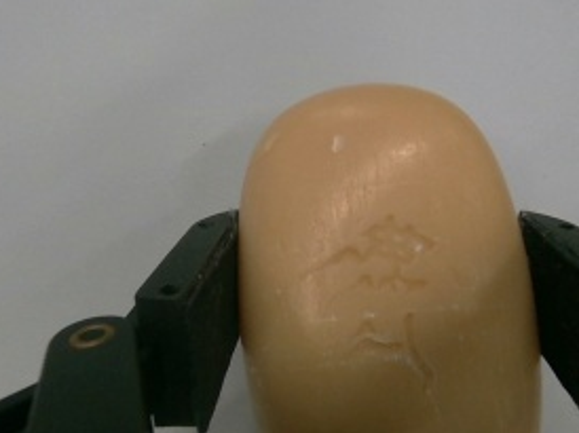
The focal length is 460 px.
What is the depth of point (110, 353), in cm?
6.2
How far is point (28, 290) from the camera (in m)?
0.123
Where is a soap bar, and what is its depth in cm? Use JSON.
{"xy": [385, 305], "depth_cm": 7.6}
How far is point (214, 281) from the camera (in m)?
0.077
